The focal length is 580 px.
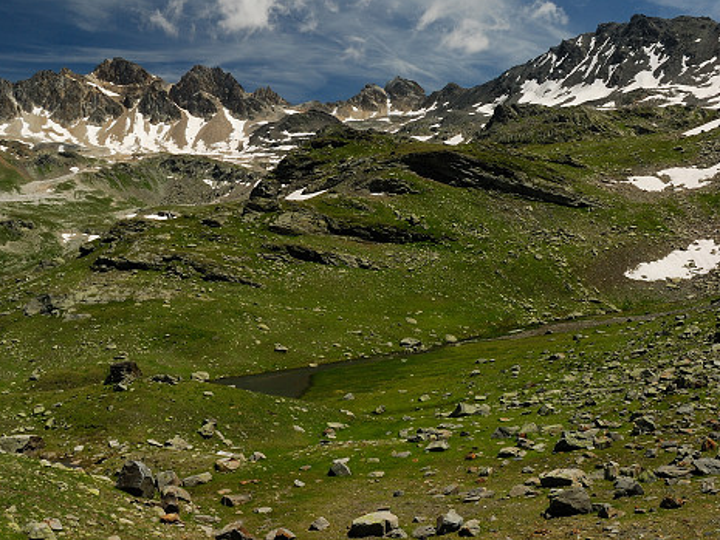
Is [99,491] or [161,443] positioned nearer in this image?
[99,491]

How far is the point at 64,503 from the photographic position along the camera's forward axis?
20546 millimetres

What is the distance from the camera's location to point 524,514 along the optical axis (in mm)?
19863

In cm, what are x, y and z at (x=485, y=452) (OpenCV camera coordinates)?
(603, 879, 2860)

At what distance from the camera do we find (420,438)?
33601 mm

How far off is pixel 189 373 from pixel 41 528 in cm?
4472

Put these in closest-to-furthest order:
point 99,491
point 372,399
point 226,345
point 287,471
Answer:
point 99,491 → point 287,471 → point 372,399 → point 226,345

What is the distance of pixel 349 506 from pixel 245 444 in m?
13.7

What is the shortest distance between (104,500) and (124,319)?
53.3 meters

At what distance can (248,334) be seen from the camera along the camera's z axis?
71.1 metres

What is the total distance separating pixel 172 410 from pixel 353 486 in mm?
16089

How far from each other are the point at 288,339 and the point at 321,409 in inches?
1152

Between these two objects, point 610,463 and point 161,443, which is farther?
point 161,443

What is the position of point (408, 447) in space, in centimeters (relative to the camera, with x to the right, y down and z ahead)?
(256, 951, 3175)

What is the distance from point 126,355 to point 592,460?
5362 cm

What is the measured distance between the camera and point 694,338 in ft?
146

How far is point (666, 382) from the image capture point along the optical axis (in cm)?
3357

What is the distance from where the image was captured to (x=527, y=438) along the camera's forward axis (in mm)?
29031

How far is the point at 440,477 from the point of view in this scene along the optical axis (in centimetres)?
2588

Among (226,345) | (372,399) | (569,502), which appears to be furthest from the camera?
(226,345)

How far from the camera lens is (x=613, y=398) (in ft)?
110

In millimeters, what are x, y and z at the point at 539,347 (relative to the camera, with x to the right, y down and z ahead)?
(18355, 7904, 60226)

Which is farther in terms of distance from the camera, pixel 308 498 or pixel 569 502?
pixel 308 498
